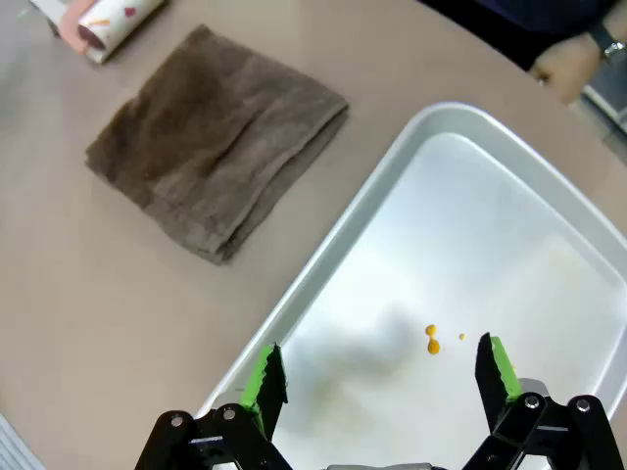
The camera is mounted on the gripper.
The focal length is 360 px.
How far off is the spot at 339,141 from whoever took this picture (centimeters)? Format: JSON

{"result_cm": 26.5}

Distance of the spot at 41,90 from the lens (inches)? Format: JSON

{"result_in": 11.3}

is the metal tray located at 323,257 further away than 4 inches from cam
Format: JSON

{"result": true}

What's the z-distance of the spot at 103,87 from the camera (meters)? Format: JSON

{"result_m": 0.281}

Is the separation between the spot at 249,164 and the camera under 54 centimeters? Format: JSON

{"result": true}

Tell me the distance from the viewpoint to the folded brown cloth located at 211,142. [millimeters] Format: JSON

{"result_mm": 253}

